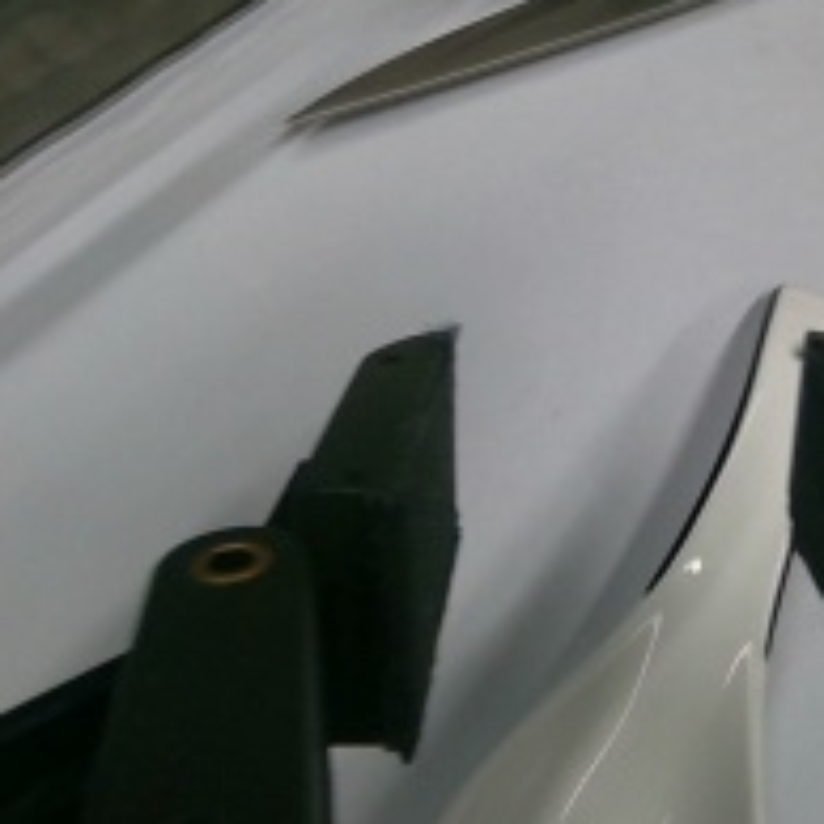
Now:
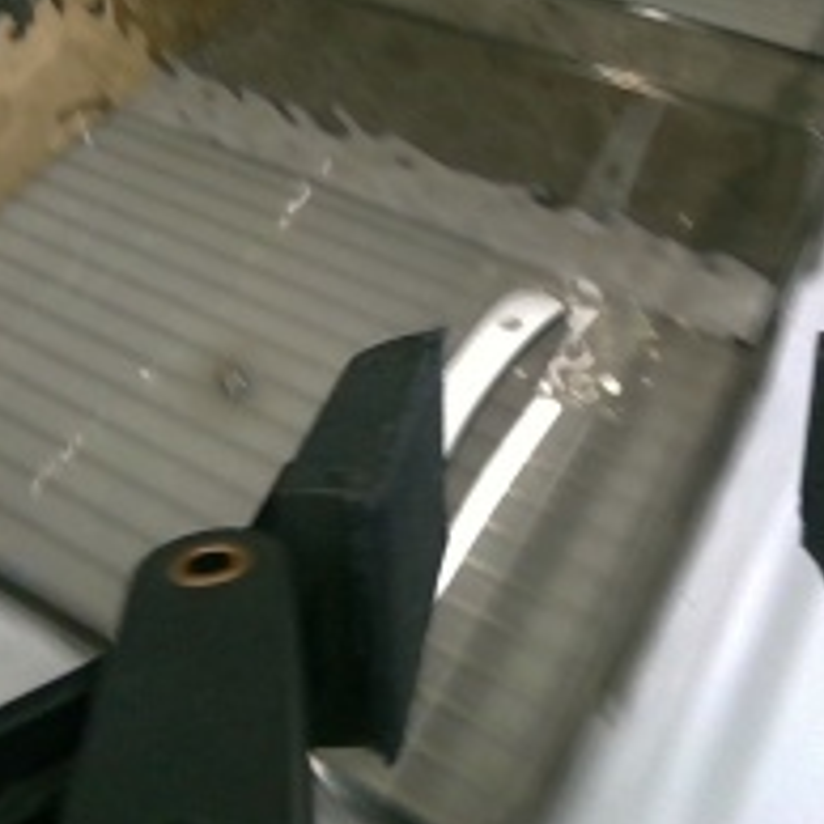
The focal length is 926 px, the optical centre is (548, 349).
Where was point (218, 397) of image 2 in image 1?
out of view
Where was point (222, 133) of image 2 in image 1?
out of view
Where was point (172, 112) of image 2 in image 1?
out of view
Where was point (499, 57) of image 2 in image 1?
out of view
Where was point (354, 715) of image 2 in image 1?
on the gripper
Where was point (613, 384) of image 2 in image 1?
out of view
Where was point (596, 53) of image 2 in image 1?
out of view
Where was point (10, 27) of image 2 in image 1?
out of view
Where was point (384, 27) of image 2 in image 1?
out of view
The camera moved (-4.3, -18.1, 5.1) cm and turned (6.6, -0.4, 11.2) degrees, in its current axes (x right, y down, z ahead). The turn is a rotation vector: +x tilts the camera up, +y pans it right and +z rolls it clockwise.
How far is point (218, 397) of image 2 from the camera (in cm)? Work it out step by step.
Same point in image 1: out of view, so can't triangulate
Depth by eye ≈ 25.4 cm
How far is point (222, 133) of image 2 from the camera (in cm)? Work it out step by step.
Same point in image 1: out of view, so can't triangulate
Depth by eye ≈ 31.1 cm
